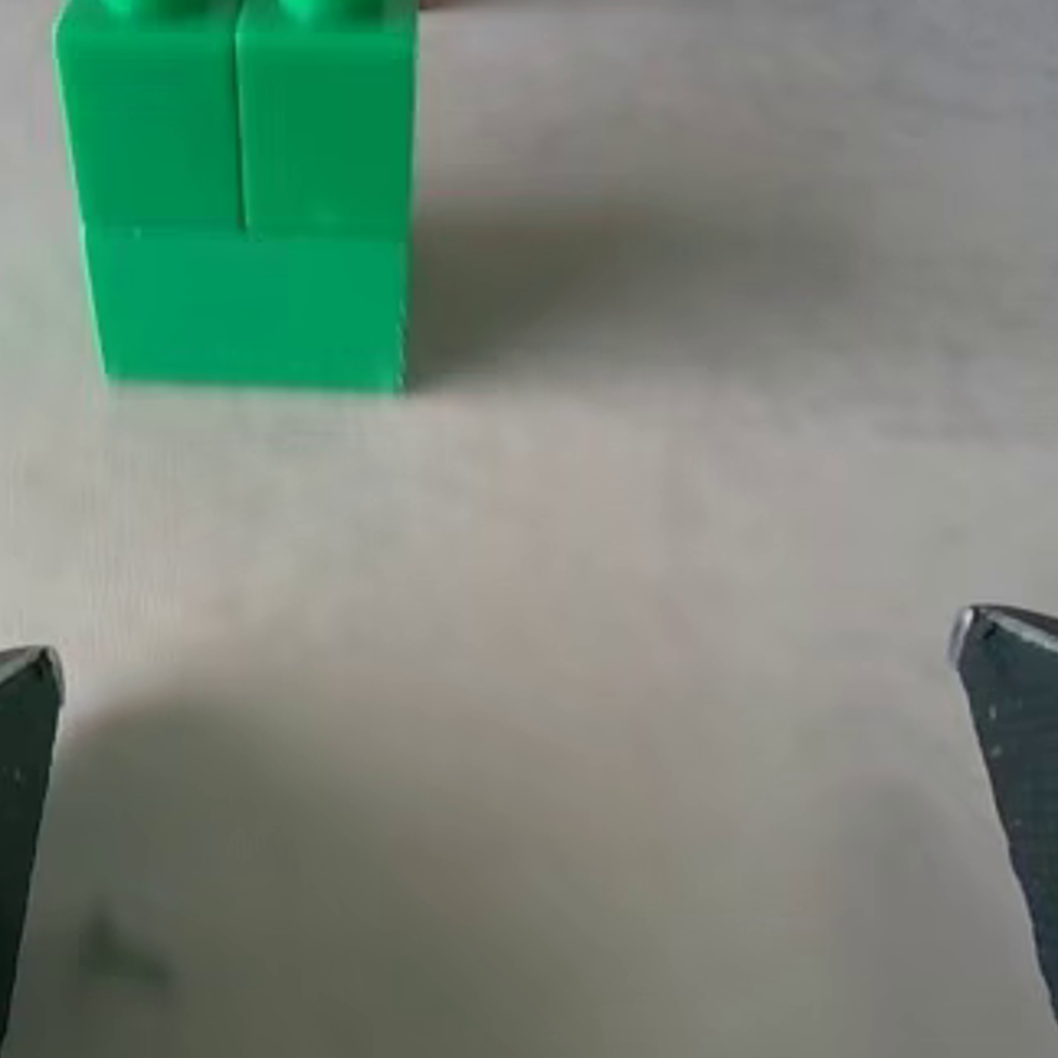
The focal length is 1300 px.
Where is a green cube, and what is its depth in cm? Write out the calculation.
Location: (149, 18)
Opposite edges: (56, 36), (233, 49)
Span in the image = √((233 - 56)² + (49 - 36)²) = 177 px
Real span ≈ 1.5 cm
Depth = focal length · real span / span in the image = 1300 · 1.5 / 177 = 11.0 cm
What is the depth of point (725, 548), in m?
0.121
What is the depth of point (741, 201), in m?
0.159
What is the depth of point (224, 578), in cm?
11.8
